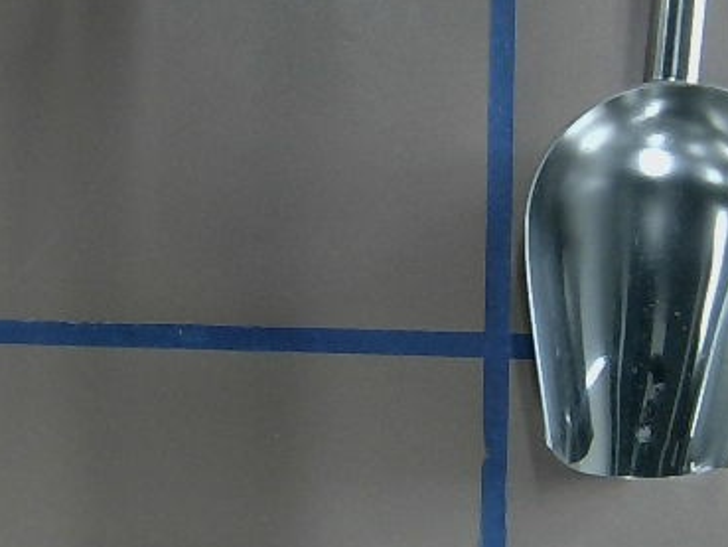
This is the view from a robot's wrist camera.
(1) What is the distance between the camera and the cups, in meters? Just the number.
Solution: not in frame
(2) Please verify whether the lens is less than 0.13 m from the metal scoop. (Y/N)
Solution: N
